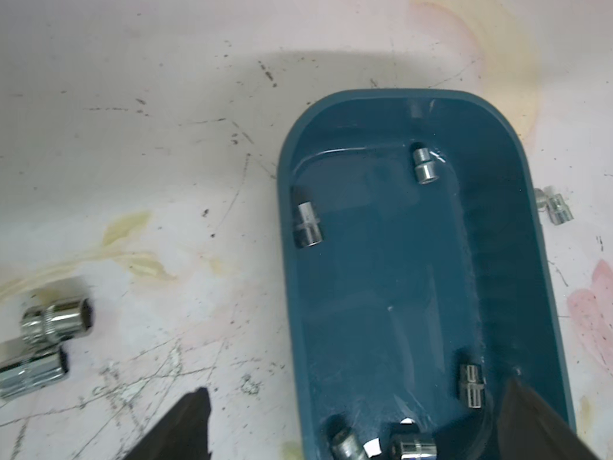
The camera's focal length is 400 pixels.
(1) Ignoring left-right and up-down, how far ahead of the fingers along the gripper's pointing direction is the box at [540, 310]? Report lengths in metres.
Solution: 0.132 m.
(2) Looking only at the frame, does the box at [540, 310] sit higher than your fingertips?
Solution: Yes.
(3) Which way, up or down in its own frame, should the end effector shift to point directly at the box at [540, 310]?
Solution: You'd move down.
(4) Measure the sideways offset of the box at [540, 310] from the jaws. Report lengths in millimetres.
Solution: My estimate is 118 mm right.
